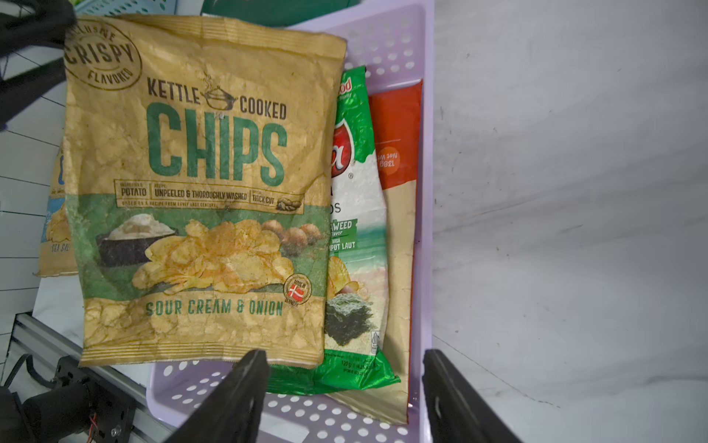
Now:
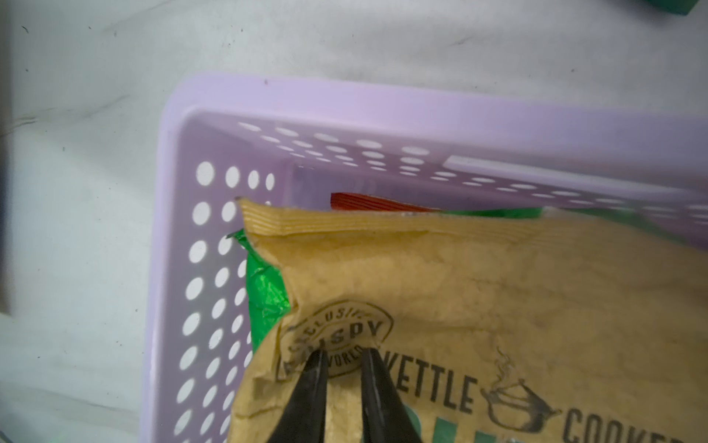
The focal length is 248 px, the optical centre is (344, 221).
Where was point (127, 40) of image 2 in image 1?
hidden
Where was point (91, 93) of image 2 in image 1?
hidden
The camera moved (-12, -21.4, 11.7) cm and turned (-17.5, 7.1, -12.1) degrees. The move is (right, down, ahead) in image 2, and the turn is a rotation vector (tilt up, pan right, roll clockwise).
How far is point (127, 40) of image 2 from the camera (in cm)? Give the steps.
Match in image 1: hidden, so can't triangulate
Depth by eye ≈ 18.3 cm
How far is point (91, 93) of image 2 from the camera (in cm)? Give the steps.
Match in image 1: hidden, so can't triangulate
Depth by eye ≈ 19.4 cm
